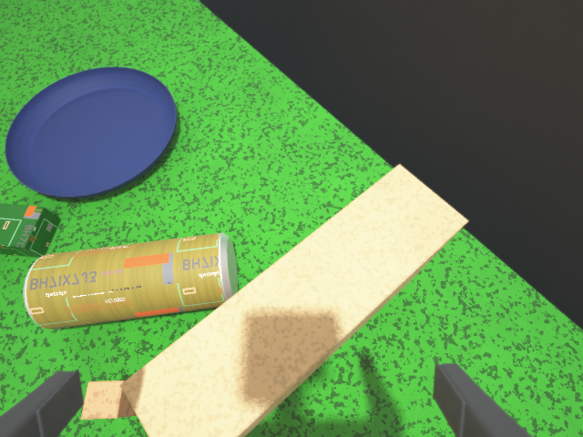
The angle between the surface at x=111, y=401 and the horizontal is 0°.
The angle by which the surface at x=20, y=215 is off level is 0°.
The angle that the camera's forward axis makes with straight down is 27°.
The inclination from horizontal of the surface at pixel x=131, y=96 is 0°.
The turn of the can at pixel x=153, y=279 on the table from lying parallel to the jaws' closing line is 6°.
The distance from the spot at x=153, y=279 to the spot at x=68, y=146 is 0.20 m.
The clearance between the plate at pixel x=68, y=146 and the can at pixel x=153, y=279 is 0.06 m.
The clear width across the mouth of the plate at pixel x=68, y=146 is 0.16 m.
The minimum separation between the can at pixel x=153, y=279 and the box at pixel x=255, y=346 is 0.02 m.
